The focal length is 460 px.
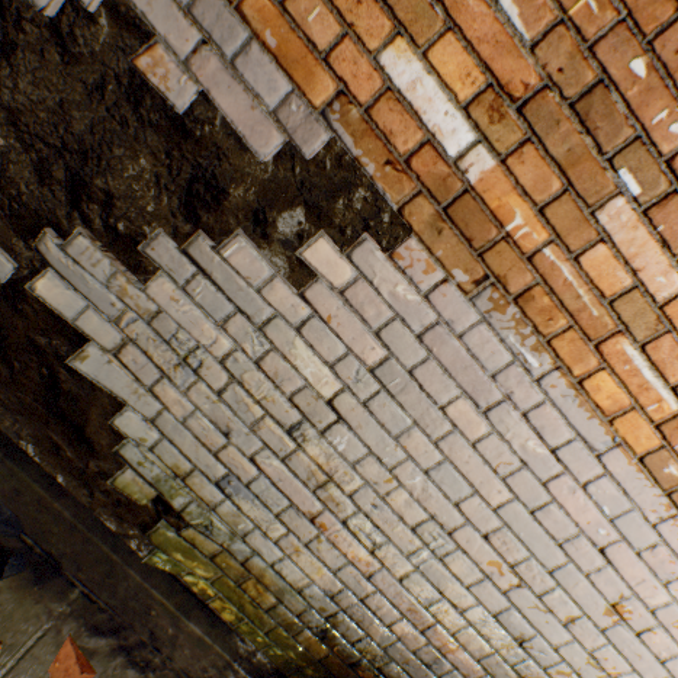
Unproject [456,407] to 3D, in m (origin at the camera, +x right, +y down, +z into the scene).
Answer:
(0.36, 0.21, 1.40)

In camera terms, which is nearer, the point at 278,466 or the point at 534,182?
the point at 534,182

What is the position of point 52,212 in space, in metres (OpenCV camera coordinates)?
(-0.85, -0.38, 1.44)

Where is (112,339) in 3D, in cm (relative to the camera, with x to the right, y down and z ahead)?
(-73, 0, 156)

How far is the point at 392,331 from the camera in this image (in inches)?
53.4

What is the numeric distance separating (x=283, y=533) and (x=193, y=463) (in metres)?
0.41

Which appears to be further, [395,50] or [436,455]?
[436,455]

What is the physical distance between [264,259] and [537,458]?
1.02 metres

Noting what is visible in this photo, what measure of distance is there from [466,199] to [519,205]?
0.13 meters

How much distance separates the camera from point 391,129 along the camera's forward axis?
115 cm

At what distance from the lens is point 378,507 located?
5.26 feet

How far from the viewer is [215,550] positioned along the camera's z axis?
183 cm

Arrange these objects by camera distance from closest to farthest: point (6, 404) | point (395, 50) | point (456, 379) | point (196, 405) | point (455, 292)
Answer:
point (395, 50), point (455, 292), point (456, 379), point (196, 405), point (6, 404)

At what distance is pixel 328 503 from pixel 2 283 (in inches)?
50.9

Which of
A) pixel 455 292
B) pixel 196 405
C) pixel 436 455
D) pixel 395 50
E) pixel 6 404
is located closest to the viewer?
pixel 395 50

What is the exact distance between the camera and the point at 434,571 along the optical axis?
5.43 feet

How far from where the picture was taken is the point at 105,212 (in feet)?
4.62

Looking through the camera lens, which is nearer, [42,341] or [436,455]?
[436,455]

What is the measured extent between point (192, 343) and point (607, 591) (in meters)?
1.61

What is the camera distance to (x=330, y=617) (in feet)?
6.04

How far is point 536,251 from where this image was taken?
1179 millimetres

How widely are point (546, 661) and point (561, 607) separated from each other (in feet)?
0.91

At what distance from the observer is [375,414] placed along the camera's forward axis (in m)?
1.47
